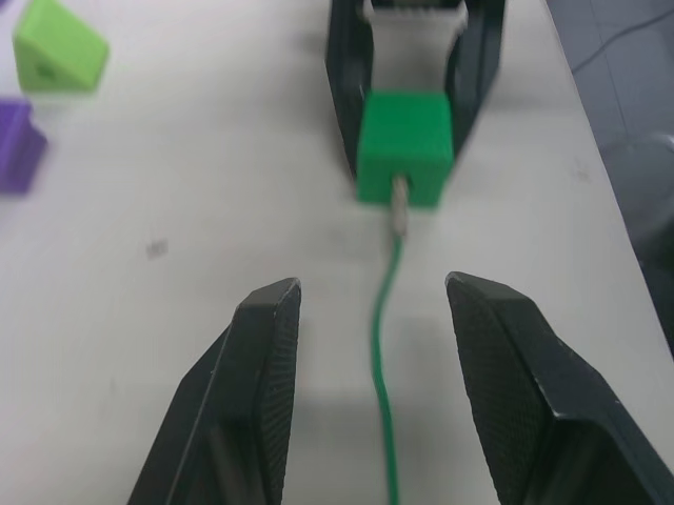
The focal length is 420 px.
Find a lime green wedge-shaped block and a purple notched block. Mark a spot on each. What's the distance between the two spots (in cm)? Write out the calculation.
Lime green wedge-shaped block: pixel (59, 53), depth ~ 16.4 cm
Purple notched block: pixel (22, 142), depth ~ 14.7 cm
Offset across the image ~ 4.0 cm
Depth offset = 16.4 - 14.7 = 1.7 cm
Straight-line distance = sqrt(offset across the image**2 + depth offset**2) = sqrt(4.0**2 + 1.7**2) = 4.3 cm
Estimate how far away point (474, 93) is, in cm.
13.4
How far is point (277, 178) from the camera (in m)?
0.15
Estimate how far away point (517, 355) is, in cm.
6.4
